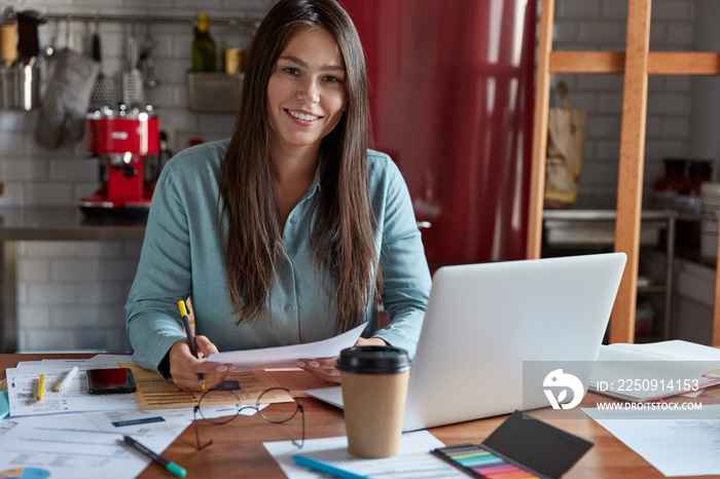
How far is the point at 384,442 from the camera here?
1068 millimetres

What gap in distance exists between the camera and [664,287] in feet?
11.3

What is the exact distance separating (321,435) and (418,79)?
6.14 feet

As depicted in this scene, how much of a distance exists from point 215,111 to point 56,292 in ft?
3.60

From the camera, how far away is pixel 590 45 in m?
3.88

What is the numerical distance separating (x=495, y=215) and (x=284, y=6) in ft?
4.83

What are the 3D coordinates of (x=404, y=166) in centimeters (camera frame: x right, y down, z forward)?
(16, -26, 286)

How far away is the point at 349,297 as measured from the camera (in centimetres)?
170

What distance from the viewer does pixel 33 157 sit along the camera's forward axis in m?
3.68

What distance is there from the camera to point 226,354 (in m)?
1.19

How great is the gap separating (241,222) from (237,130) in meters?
0.20

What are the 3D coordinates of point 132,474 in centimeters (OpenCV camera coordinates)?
(-28, 29, 101)

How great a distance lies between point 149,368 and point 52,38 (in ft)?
8.57

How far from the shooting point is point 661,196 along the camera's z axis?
3781mm

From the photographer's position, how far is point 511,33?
9.34 feet

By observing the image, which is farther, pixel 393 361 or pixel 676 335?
pixel 676 335

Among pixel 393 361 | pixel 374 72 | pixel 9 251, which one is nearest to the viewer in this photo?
pixel 393 361

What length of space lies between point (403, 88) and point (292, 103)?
1.25 metres

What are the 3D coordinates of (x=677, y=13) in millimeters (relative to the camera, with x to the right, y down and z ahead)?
(1501, -1068, 3898)

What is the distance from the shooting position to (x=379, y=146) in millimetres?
2867

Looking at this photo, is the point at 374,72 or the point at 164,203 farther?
the point at 374,72

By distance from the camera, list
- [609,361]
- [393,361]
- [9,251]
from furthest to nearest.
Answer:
1. [9,251]
2. [609,361]
3. [393,361]

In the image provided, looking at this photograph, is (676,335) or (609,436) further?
(676,335)
